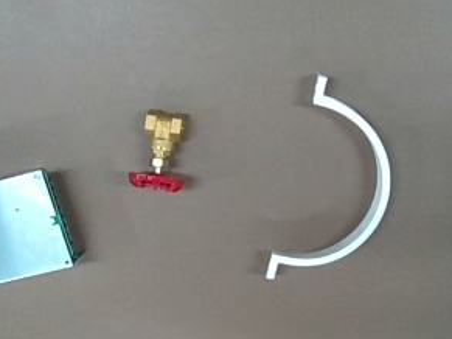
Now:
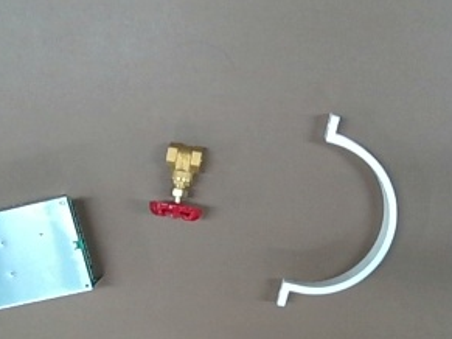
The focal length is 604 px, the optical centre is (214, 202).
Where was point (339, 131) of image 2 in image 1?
[327, 93]
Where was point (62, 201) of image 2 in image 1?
[38, 174]
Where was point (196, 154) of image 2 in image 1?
[176, 121]
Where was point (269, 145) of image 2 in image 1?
[254, 109]
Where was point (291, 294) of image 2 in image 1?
[280, 266]
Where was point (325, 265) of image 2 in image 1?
[316, 235]
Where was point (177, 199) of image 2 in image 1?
[158, 170]
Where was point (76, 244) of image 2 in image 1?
[54, 220]
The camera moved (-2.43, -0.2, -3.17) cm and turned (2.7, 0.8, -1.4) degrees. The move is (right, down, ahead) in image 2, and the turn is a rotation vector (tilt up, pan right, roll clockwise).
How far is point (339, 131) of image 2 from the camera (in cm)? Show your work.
Match in image 1: (327, 93)
Lens distortion: small
With the camera's turn undone = (327, 93) rotated by (-2.7, -0.8, 1.4) degrees = (320, 125)
Shift in x = 320 - 339 = -19 px
Pixels from centre = 320 - 214 = 106 px
Depth = (focal length * move right - pixels from centre * move ahead) / shift = (604 * (-2.43) - 106 * (-3.17)) / (-19) = (-1467.72 - (-336.02)) / (-19) = -1131.7 / (-19) = 59.6 cm
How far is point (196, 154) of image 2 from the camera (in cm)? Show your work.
Match in image 1: (176, 121)
Lens distortion: small
With the camera's turn undone = (176, 121) rotated by (-2.7, -0.8, 1.4) degrees = (169, 149)
Shift in x = 169 - 196 = -27 px
Pixels from centre = 169 - 214 = -45 px
Depth = (focal length * move right - pixels from centre * move ahead) / shift = (604 * (-2.43) - (-45) * (-3.17)) / (-27) = (-1467.72 - 142.65) / (-27) = -1610.37 / (-27) = 59.6 cm
